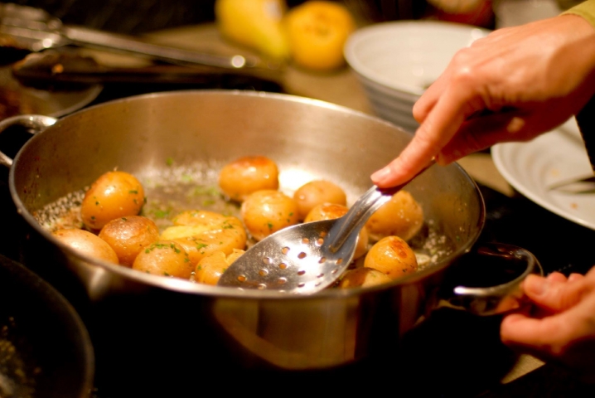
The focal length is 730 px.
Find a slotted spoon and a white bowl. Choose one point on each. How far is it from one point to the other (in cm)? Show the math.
Slotted spoon: at (307, 251), depth ~ 42.3 cm
White bowl: at (403, 62), depth ~ 72.9 cm
Gap in the image plane ~ 19.6 cm
Depth gap = 72.9 - 42.3 = 30.6 cm
Straight-line distance = sqrt(gap in the image plane**2 + depth gap**2) = sqrt(19.6**2 + 30.6**2) = 36.3 cm
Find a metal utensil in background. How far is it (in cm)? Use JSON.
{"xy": [97, 72], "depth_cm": 54.8}
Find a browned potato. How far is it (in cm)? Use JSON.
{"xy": [206, 233], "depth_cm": 45.5}
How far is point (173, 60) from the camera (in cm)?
63.1
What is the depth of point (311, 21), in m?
0.763
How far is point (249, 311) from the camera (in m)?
0.331
